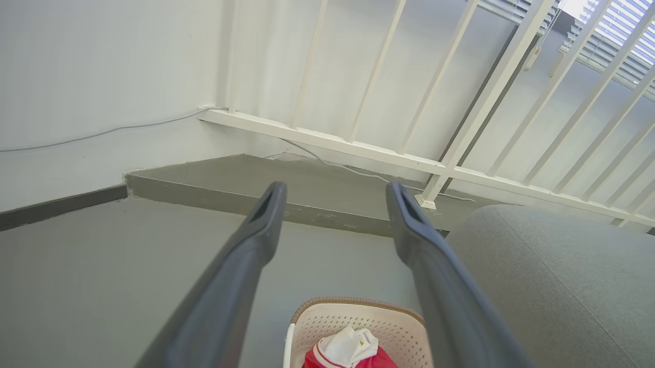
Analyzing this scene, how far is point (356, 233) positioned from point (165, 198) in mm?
600

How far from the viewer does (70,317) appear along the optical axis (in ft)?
1.421

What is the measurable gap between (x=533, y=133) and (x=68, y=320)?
1.423 meters

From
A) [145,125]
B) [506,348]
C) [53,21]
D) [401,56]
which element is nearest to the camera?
[506,348]

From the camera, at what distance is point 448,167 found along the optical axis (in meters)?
0.914

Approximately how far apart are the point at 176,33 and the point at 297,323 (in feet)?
2.239

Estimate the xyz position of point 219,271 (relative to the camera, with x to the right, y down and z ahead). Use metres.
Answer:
(-0.030, 0.027, 0.070)

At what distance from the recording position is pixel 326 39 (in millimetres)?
868

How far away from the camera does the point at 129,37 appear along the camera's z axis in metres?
0.516

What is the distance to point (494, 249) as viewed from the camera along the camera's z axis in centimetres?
54.2

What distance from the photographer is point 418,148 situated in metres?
1.117

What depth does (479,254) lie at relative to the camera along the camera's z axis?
0.573 metres

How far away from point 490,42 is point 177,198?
1191mm

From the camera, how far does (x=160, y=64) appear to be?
23.13 inches

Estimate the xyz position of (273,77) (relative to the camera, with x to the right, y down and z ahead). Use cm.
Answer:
(-18.1, -33.6, 85.4)

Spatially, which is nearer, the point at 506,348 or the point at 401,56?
the point at 506,348

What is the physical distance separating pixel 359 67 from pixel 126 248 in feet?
2.971

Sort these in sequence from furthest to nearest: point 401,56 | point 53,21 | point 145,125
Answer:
1. point 401,56
2. point 145,125
3. point 53,21

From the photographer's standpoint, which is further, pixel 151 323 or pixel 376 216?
pixel 376 216

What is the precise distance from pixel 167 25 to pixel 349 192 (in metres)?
0.705

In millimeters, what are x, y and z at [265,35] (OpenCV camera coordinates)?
(-183, -428, 754)

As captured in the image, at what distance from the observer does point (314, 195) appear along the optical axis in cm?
84.5

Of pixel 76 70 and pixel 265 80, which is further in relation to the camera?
pixel 265 80
